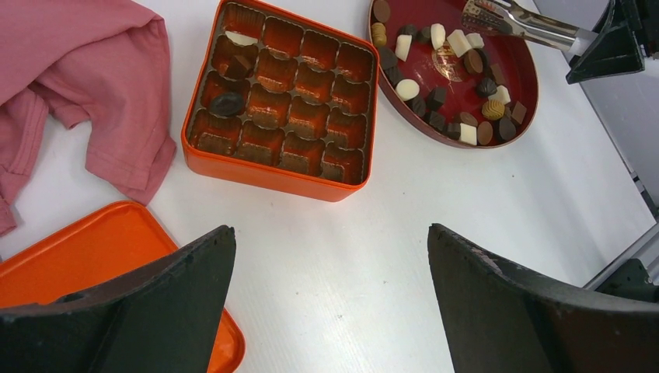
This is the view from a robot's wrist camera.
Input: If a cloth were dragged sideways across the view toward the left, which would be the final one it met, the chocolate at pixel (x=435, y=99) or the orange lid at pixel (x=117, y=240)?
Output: the orange lid
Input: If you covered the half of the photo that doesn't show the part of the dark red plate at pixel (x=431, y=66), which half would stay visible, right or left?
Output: right
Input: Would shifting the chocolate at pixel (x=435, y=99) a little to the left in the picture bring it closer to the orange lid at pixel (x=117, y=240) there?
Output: yes
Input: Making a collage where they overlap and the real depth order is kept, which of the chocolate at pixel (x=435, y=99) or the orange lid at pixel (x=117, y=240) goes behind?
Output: the chocolate
